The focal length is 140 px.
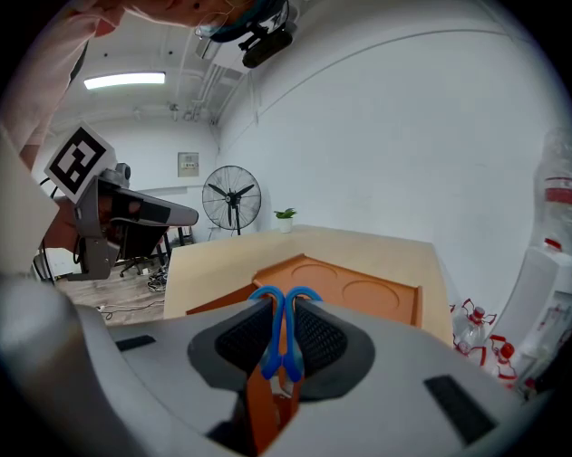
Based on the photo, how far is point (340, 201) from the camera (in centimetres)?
90.8

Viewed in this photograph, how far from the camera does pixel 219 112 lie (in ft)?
7.007

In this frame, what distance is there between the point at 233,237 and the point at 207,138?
2.881 m

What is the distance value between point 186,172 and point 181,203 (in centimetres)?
62.7

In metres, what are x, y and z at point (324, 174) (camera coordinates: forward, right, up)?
(0.965, 0.283, 0.405)

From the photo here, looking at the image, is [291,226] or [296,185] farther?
[296,185]

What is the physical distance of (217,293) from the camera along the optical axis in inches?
11.13

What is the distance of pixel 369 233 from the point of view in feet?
2.588

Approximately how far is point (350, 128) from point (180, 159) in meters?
2.969

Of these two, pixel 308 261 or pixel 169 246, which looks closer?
pixel 308 261

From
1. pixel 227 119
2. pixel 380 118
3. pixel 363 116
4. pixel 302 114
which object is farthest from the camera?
pixel 227 119

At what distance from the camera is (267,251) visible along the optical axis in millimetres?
569

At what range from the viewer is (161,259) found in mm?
1610

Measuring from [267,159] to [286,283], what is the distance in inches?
58.23

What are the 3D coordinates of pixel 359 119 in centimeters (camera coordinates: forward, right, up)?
(68.4, 46.8, 69.9)

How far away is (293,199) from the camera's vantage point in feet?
4.049

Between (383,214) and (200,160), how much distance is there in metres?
3.187

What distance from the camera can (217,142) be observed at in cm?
253.7

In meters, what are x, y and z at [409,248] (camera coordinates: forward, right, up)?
(0.482, 0.543, -0.086)

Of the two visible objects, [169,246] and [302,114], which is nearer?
[302,114]

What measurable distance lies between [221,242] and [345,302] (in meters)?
0.719

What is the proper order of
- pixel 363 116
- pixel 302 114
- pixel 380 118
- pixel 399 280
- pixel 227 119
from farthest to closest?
pixel 227 119
pixel 302 114
pixel 363 116
pixel 380 118
pixel 399 280

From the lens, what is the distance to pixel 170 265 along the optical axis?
415 mm
